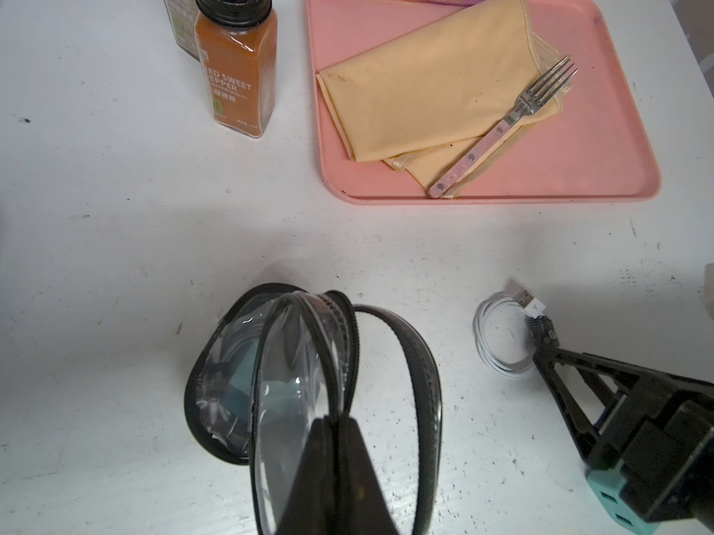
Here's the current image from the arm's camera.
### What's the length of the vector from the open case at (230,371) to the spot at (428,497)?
12.4 centimetres or so.

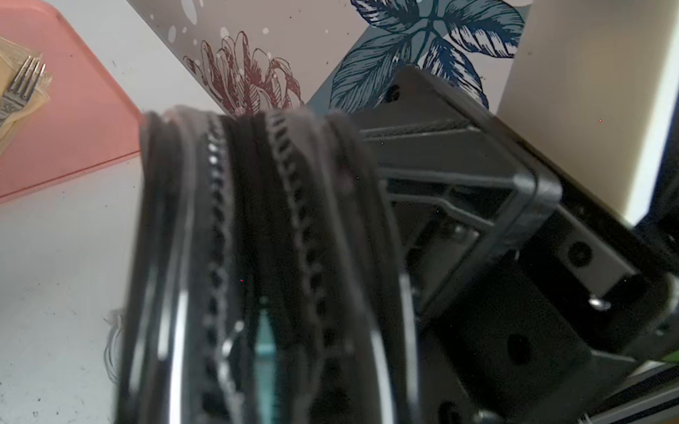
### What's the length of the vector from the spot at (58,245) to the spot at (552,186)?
40.7 centimetres or so.

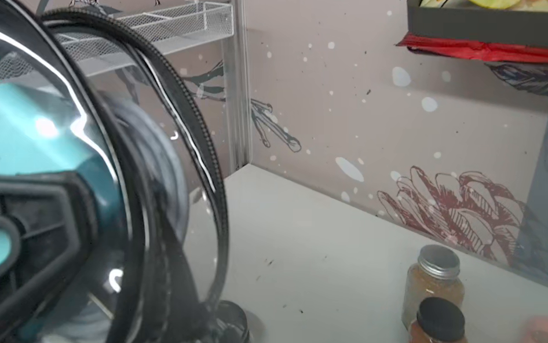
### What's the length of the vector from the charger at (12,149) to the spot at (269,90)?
79.6 centimetres or so.

